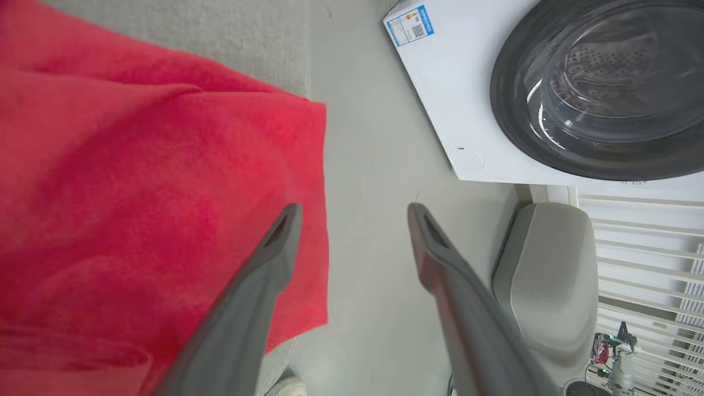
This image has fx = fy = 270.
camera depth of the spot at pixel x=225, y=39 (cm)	12.7
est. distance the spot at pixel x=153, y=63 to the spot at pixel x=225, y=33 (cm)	4.3
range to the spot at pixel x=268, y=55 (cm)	14.6
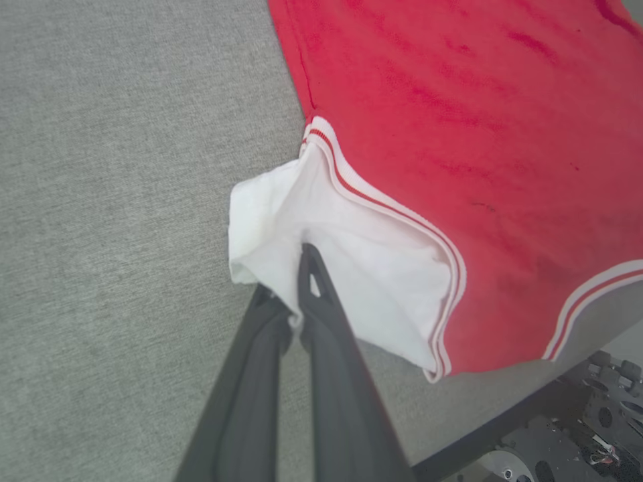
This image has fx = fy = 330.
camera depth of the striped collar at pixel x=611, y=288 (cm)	22.5
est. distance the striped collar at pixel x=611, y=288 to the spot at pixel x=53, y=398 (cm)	32.8
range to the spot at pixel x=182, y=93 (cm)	17.6
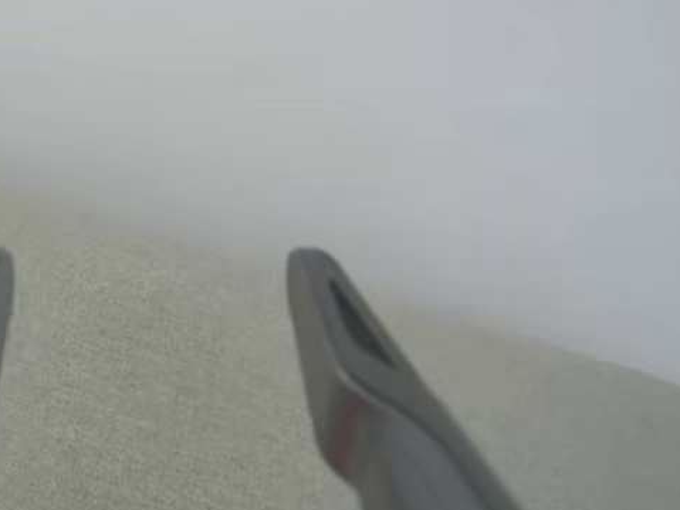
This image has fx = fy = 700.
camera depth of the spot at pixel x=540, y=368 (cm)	47.2
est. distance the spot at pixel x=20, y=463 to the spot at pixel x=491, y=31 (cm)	44.6
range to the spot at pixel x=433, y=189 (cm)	62.3
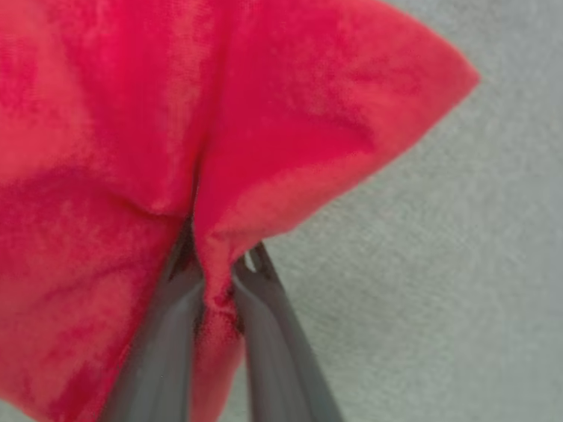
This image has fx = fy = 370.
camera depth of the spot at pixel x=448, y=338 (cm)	17.8
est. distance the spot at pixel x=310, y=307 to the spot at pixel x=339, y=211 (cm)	3.8
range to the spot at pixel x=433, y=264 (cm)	16.6
